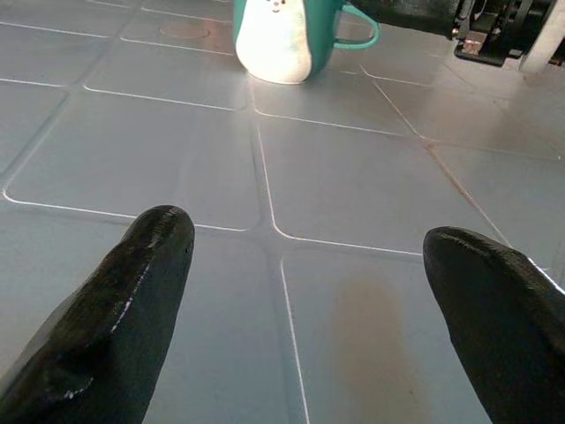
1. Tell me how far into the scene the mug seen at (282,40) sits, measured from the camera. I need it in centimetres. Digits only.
24.3
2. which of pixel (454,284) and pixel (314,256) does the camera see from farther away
pixel (314,256)
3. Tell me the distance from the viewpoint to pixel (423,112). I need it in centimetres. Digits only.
27.5
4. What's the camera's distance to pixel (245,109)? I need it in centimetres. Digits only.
23.7
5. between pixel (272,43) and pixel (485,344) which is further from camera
pixel (272,43)
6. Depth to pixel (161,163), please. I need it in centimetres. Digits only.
17.8
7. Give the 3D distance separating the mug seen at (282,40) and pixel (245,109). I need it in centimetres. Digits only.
5.5
